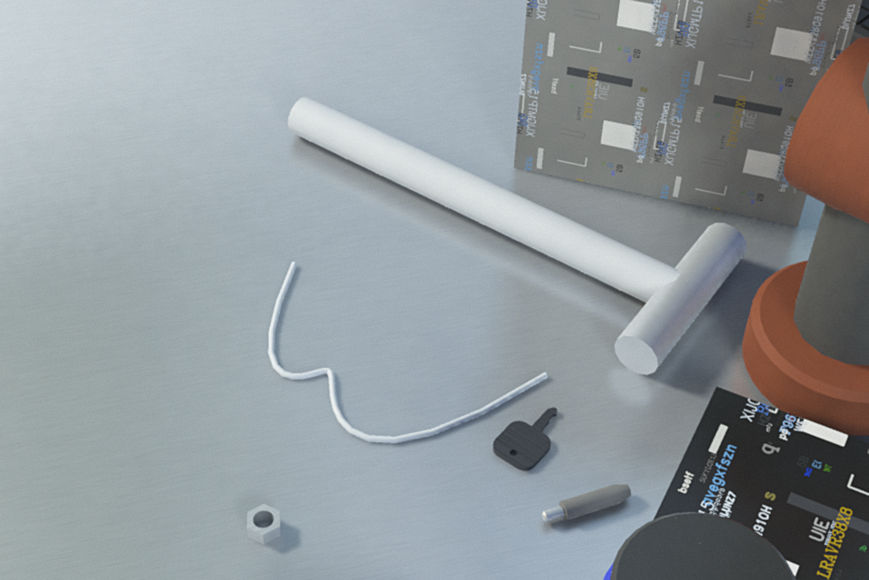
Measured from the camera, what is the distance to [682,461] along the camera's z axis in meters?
0.702

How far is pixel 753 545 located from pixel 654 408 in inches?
9.17

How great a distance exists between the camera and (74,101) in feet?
3.047

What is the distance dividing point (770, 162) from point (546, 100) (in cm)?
13.8

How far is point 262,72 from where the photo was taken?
0.954 meters

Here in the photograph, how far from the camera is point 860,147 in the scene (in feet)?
2.108

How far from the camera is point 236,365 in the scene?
772mm

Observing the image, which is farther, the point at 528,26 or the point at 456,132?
the point at 456,132

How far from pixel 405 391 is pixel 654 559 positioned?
263 millimetres

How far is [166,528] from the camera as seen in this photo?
697 mm

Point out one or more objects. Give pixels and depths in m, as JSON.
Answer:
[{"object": "key", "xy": [524, 442], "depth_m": 0.735}]

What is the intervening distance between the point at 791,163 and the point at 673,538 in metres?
0.226

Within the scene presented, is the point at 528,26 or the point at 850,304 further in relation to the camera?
the point at 528,26

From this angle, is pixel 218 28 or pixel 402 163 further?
pixel 218 28

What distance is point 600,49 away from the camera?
2.654 feet

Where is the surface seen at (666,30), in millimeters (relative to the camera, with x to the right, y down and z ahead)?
(130, -146, 787)

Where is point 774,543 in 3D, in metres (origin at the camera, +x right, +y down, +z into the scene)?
(0.162, 0.121, 0.669)

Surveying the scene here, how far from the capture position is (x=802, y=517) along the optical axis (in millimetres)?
680
